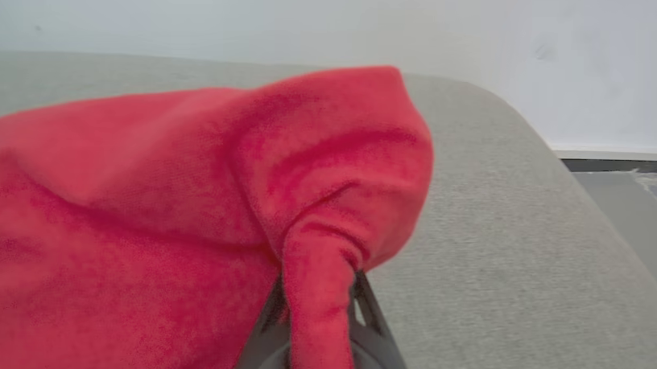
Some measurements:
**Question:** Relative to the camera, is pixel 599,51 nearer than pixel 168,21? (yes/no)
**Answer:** No.

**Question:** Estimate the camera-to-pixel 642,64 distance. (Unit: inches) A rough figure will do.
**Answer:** 30

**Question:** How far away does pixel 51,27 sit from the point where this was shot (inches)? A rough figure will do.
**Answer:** 20

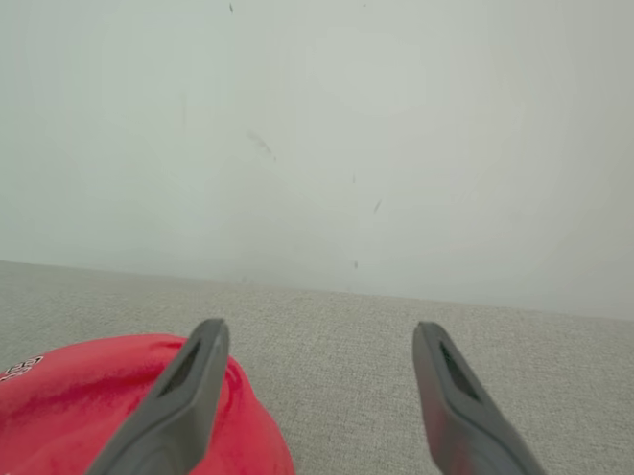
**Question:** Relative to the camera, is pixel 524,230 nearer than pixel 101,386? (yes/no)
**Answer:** No.

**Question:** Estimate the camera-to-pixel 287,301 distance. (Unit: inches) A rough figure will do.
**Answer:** 16

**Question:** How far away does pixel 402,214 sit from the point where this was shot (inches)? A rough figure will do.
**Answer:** 25

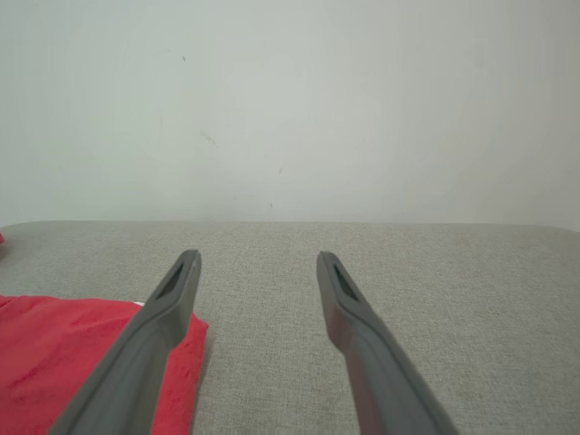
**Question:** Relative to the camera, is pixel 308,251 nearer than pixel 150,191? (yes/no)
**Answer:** Yes.

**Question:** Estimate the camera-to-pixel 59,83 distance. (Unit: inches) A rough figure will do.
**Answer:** 24

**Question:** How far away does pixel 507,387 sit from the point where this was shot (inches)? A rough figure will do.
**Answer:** 9

